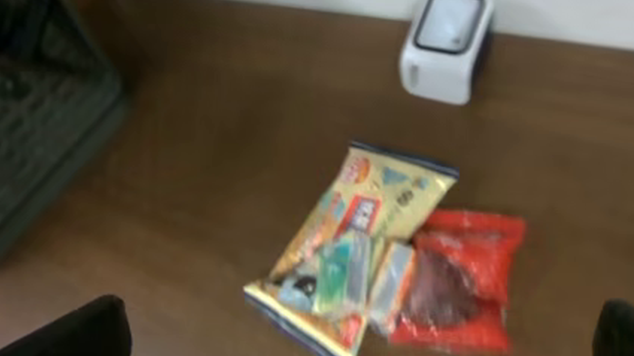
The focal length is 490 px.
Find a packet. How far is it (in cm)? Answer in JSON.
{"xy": [388, 188], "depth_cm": 49.8}
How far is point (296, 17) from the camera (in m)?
0.777
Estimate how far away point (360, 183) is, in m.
0.518
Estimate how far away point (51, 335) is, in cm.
7.4
